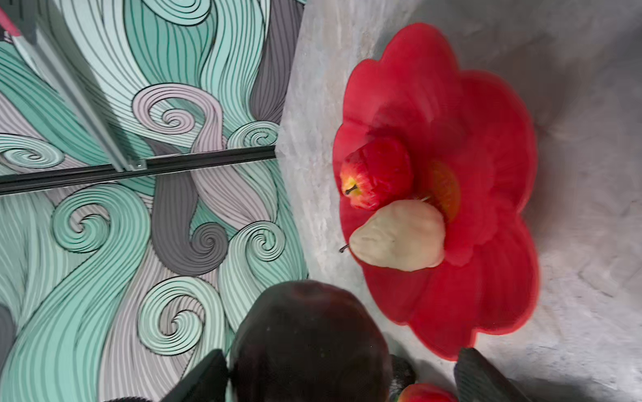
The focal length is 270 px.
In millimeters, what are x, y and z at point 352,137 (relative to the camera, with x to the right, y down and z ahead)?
(38, -69, 321)

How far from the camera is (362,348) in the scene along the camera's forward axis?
0.087 meters

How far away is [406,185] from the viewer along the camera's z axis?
0.266m

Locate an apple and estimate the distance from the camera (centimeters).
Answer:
[377,171], 25.5 centimeters

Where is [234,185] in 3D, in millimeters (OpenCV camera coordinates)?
(-254, -42, 844)

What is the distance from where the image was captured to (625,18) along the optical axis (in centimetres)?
12.6

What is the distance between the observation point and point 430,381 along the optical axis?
3.05 inches

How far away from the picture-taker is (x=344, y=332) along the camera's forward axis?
8.7 cm

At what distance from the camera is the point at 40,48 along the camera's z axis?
0.435 m

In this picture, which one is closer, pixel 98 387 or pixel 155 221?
pixel 98 387

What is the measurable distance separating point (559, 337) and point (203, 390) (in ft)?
0.740

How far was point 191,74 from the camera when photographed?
0.584 m

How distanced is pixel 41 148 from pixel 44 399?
0.481 meters

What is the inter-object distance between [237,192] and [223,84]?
306 mm

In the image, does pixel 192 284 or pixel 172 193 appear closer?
pixel 192 284

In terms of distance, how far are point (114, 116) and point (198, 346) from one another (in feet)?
1.702

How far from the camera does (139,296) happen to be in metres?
0.686

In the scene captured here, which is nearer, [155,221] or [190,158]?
[155,221]

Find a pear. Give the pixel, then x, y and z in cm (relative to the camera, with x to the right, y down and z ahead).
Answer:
[401,237], at (7.1, 3.0, 23.4)
